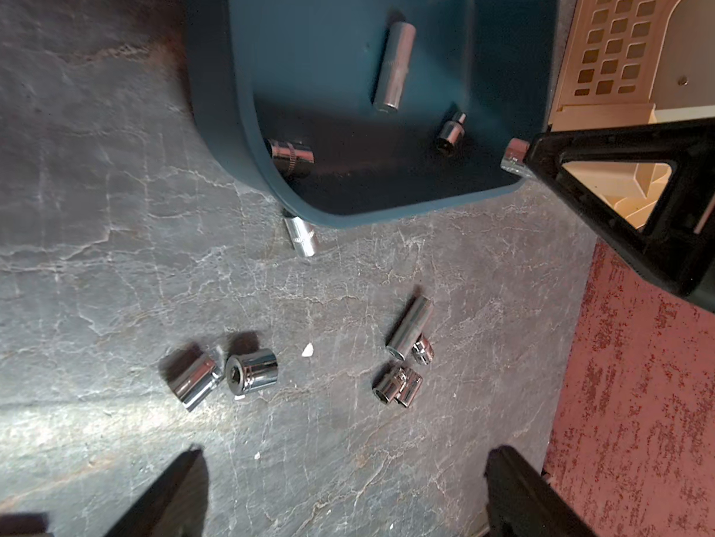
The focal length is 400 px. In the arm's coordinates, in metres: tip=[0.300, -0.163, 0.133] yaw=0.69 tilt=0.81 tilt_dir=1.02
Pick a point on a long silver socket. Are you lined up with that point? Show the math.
Long silver socket: at (400, 36)
Going straight down, the gripper lands at: (156, 315)
Offset right in the picture ≈ 0.149 m
Offset up in the picture ≈ 0.130 m
Picture right, in the arm's axes = (cos(yaw), sin(yaw)) = (cos(0.69), sin(0.69)) = (0.771, 0.637)
Picture up, in the arm's axes = (-sin(yaw), cos(yaw)) = (-0.637, 0.771)
Move = offset right * picture right + offset up * picture up = 0.149 * (0.771, 0.637) + 0.130 * (-0.637, 0.771) = (0.032, 0.195) m
New position = tip + move = (0.300, -0.163) + (0.032, 0.195) = (0.332, 0.032) m
Length of the move = sqrt(0.032^2 + 0.195^2) = 0.198 m
Lined up (within 0.02 m)? 0.198 >= 0.02, so no
